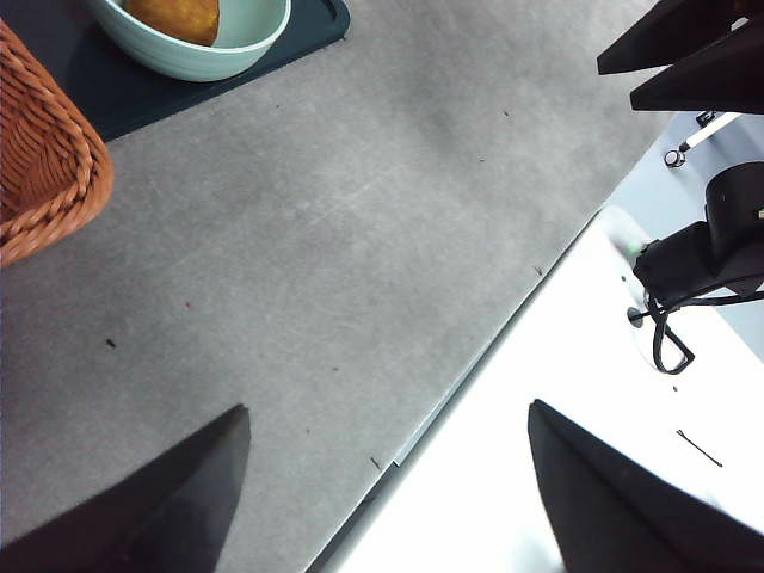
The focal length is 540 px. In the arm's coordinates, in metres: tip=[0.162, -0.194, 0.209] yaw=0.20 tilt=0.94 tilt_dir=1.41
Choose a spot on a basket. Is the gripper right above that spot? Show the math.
Basket: at (56, 170)
Going straight down, the gripper lands at: (233, 510)
Offset right in the image ≈ -0.108 m
Offset up in the image ≈ 0.132 m
Image right, in the arm's axes = (cos(yaw), sin(yaw)) = (cos(0.20), sin(0.20)) = (0.980, 0.199)
Image up, in the arm's axes = (-sin(yaw), cos(yaw)) = (-0.199, 0.980)
Move = offset right × image right + offset up × image up = -0.108 × (0.980, 0.199) + 0.132 × (-0.199, 0.980) = (-0.132, 0.108) m
New position = tip + move = (0.162, -0.194) + (-0.132, 0.108) = (0.030, -0.086) m
Distance to move = √((-0.132)² + 0.108²) = 0.171 m
Lined up (within 0.02 m)? 0.171 ≥ 0.02, so no
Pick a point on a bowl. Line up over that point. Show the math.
Bowl: at (253, 24)
Going straight down, the gripper lands at: (233, 510)
Offset right in the image ≈ -0.034 m, ignoring height (the point only appears right of the landing spot because of the viewpoint)
Offset up in the image ≈ 0.295 m
Image right, in the arm's axes = (cos(yaw), sin(yaw)) = (cos(0.20), sin(0.20)) = (0.980, 0.199)
Image up, in the arm's axes = (-sin(yaw), cos(yaw)) = (-0.199, 0.980)
Move = offset right × image right + offset up × image up = -0.034 × (0.980, 0.199) + 0.295 × (-0.199, 0.980) = (-0.092, 0.282) m
New position = tip + move = (0.162, -0.194) + (-0.092, 0.282) = (0.070, 0.088) m
Distance to move = √((-0.092)² + 0.282²) = 0.297 m
Lined up already (within 0.02 m)? 0.297 ≥ 0.02, so no
